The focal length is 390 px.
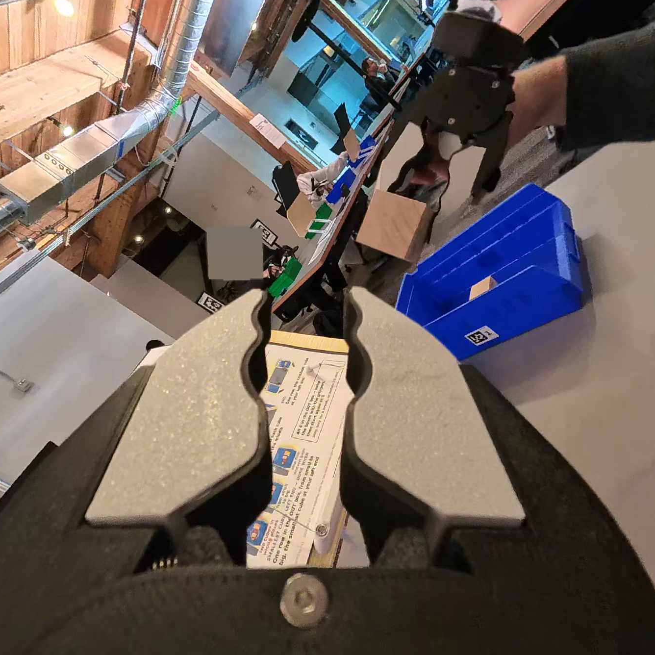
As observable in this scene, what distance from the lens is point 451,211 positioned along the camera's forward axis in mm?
371

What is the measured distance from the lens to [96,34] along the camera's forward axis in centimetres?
369.7

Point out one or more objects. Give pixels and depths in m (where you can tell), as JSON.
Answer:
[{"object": "grey table", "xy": [652, 415], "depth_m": 0.393}, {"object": "blue bin", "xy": [500, 263], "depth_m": 0.733}, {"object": "small wooden cube", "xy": [483, 288]}]

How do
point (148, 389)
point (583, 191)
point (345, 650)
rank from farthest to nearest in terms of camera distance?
point (583, 191) > point (148, 389) > point (345, 650)

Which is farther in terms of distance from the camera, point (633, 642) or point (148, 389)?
point (148, 389)

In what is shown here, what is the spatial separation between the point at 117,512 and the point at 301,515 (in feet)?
1.283

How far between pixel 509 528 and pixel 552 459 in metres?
0.018

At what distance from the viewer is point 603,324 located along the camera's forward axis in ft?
1.637

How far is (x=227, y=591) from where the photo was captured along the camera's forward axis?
49 mm

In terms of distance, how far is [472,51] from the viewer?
0.282 meters

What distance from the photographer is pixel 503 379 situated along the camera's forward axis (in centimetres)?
57.5

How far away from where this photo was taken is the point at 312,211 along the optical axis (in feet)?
10.167

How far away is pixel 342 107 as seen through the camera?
3.522 m

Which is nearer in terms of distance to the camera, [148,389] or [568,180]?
[148,389]

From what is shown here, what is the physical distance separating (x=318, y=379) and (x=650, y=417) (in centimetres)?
35.2

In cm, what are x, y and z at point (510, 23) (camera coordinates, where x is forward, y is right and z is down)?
(148.4, 66.2, -112.0)

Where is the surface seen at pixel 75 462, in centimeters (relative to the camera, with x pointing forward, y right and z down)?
(6.8, -4.5, 2.4)

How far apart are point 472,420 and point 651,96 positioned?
0.427 m
